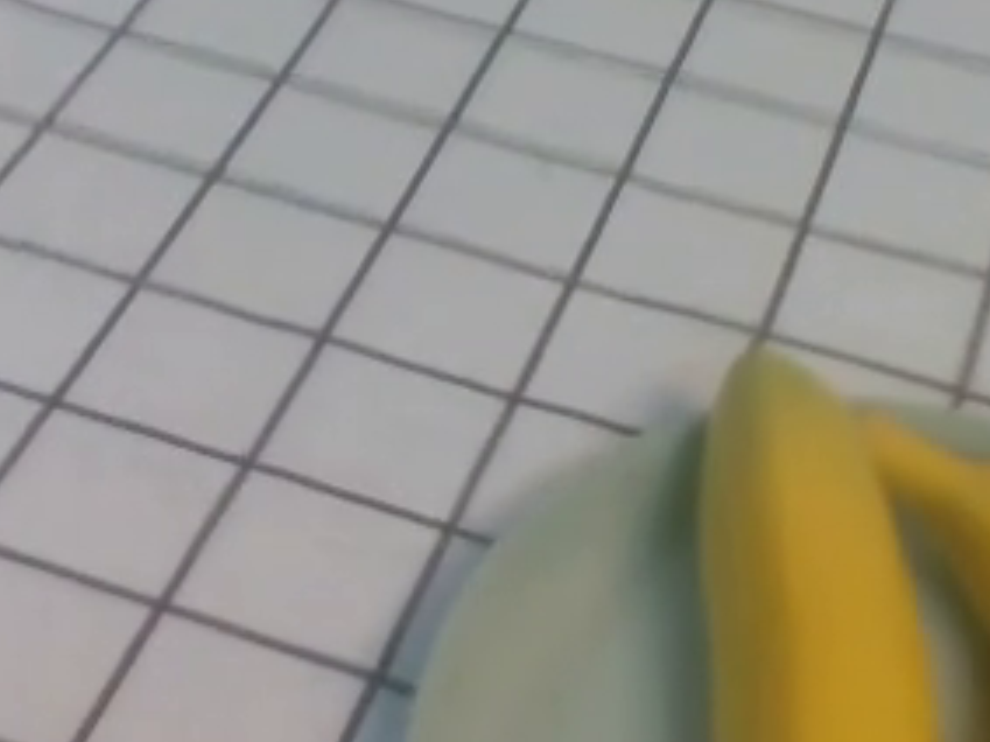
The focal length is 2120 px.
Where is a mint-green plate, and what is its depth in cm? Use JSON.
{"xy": [561, 740], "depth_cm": 43.6}
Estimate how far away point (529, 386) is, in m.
0.513
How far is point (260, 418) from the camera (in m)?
0.501
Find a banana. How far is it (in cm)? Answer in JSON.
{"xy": [827, 722], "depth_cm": 39.6}
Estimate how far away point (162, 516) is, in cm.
47.8
